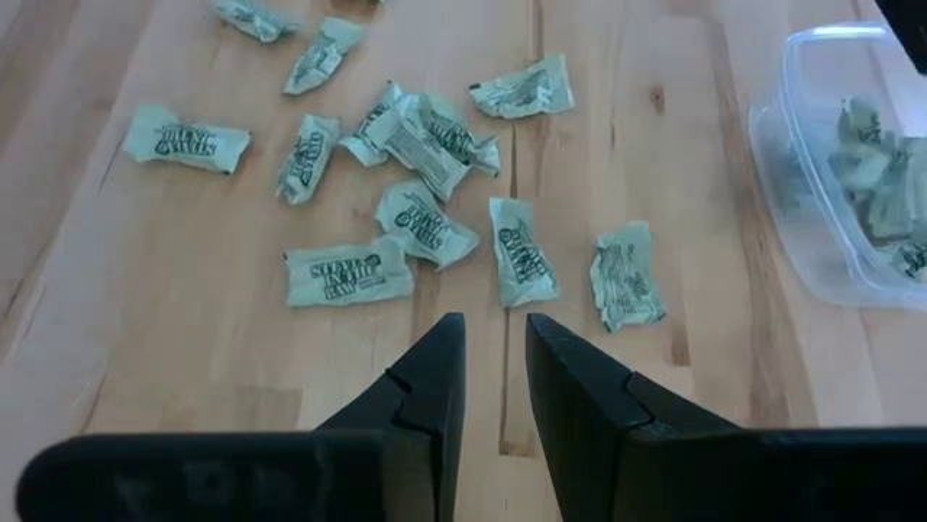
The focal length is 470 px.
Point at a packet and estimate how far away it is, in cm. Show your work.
Position in the image: (207, 147)
Edge pixels: (131, 128), (238, 159)
Size in the image = sqrt((238 - 131)^2 + (159 - 128)^2) = 111 px
Actual size ≈ 5.8 cm
Distance = focal length * actual size / size in the image = 470 * 5.8 / 111 = 24.6 cm
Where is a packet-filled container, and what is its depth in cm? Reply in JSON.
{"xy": [845, 58], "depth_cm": 28.9}
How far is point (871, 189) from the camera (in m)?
0.241
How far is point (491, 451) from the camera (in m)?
0.200
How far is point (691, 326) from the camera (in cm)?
22.3
